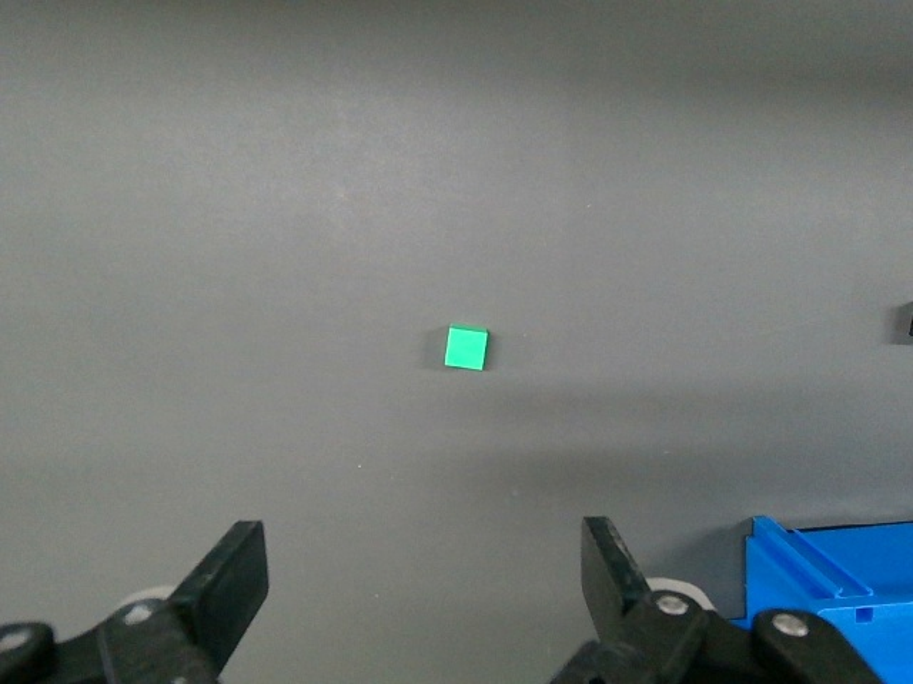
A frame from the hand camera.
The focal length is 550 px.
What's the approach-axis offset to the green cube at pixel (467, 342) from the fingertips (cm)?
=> 36.2 centimeters.
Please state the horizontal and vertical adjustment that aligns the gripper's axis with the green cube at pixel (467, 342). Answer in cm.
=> Right: 1.6 centimeters, then up: 3.6 centimeters.
